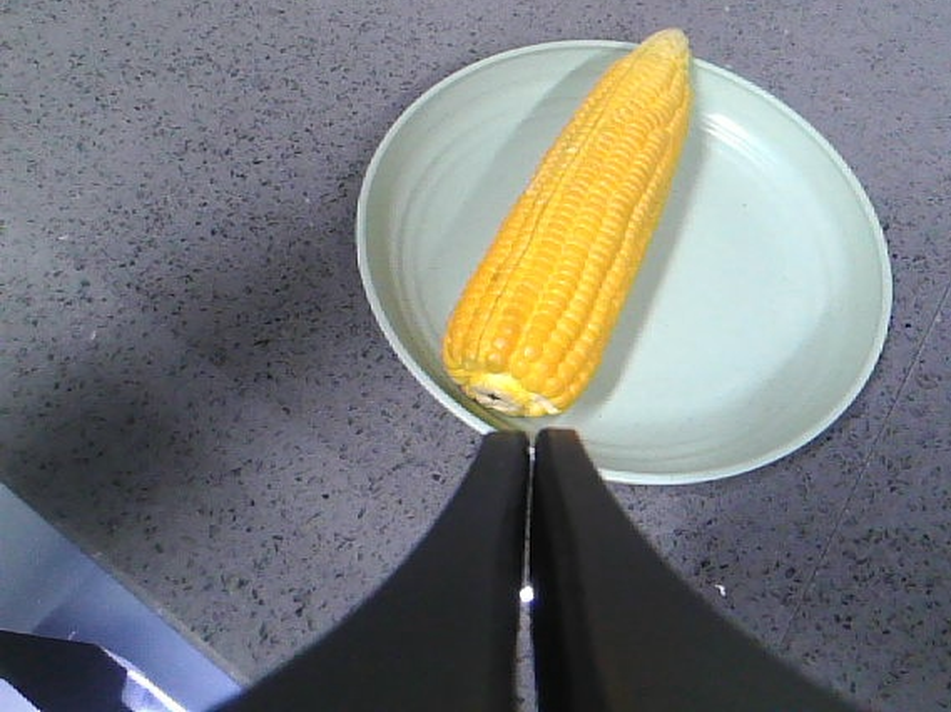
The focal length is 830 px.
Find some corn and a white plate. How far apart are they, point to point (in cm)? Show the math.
Corn: pixel (532, 320), depth ≈ 26.0 cm
White plate: pixel (752, 328), depth ≈ 31.1 cm
Difference across the image ≈ 8.2 cm
Depth difference = 31.1 - 26.0 = 5.1 cm
Total distance = √(difference across the image² + depth difference²) = √(8.2² + 5.1²) = 9.7 cm
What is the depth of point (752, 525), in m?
0.278
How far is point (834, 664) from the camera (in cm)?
25.8
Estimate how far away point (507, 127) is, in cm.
34.8
